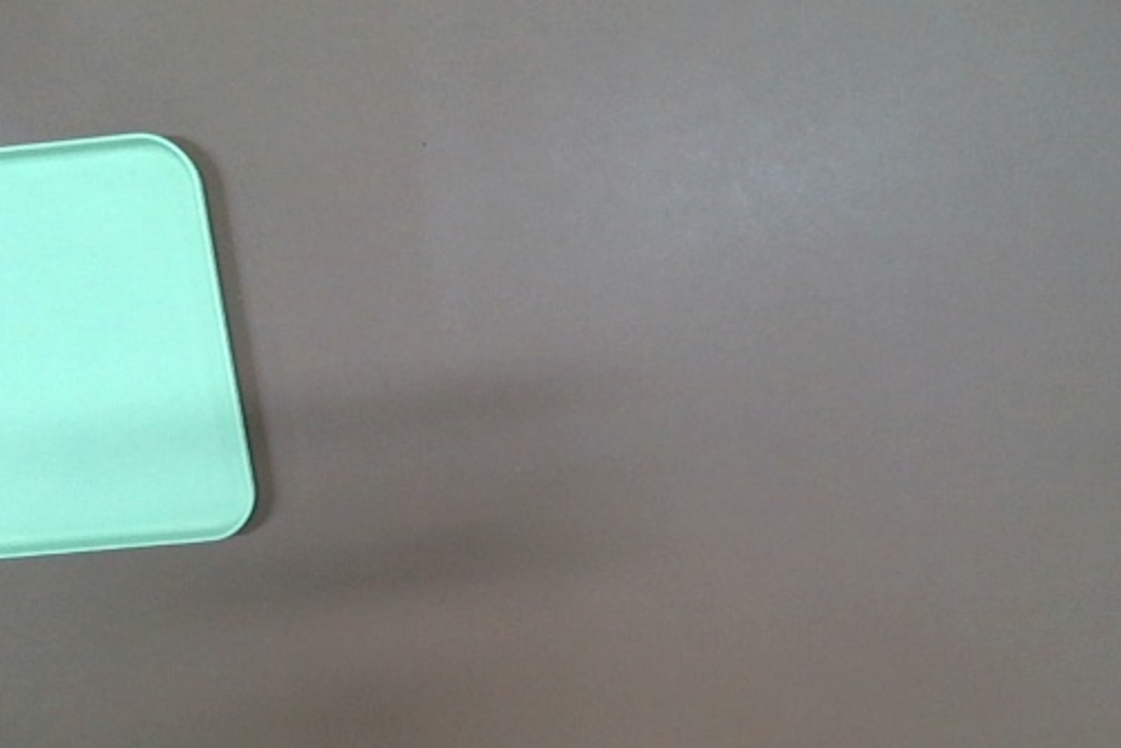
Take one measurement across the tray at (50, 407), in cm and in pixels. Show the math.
Actual span ≈ 27.0 cm
Opposite edges: (25, 145), (59, 552)
Span in the image = √((59 - 25)² + (552 - 145)²) = 408 px
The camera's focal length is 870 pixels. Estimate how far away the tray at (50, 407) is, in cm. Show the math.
Depth = focal length × actual span / span in the image = 870 × 27.0 / 408 = 57.6 cm
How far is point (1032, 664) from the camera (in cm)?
61.0
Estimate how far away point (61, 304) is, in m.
0.56
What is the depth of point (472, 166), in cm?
54.3
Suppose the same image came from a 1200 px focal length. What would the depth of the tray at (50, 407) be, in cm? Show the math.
Depth = focal length × actual span / span in the image = 1200 × 27.0 / 408 = 79.4 cm
